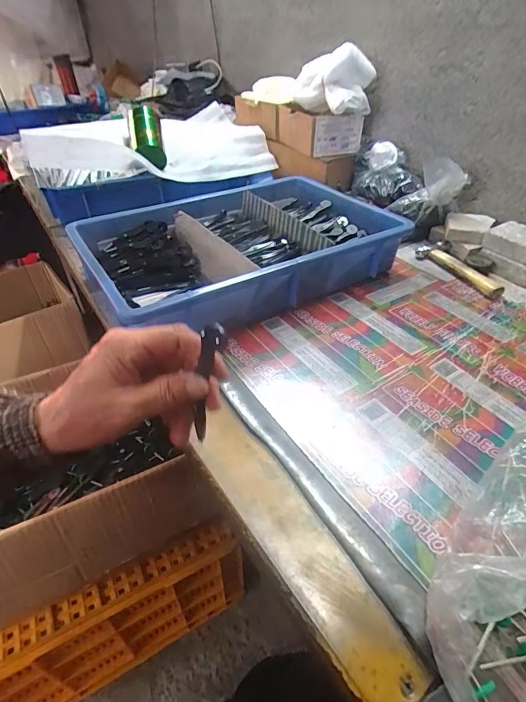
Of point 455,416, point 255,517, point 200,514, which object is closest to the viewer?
point 255,517

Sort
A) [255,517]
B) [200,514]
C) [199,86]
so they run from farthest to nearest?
1. [199,86]
2. [200,514]
3. [255,517]

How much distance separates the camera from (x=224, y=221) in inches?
26.05

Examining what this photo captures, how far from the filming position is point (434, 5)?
628mm

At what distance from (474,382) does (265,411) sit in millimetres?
234

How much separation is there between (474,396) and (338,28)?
0.761 meters

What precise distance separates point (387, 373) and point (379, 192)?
0.428 metres

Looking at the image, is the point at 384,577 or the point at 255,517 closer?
the point at 384,577

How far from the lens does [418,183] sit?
0.680 m

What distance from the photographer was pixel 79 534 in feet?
1.592

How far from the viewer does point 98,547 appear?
50.3 centimetres

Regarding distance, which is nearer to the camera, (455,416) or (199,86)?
(455,416)

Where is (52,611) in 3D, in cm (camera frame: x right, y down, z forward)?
(-32.6, 40.2, 60.1)

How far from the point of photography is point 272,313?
52.4 centimetres

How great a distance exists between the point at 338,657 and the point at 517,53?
0.770 m

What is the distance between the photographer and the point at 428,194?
0.657m

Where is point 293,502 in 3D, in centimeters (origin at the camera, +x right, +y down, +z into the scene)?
(2.5, 12.4, 31.8)

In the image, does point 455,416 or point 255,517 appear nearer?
point 255,517

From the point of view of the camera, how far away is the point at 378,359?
45.0cm

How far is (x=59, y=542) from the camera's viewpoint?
1.563 ft

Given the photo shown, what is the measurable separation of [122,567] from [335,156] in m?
0.840

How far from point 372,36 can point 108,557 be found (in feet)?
3.170

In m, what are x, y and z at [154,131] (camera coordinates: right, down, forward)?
(-0.214, -0.433, 0.766)
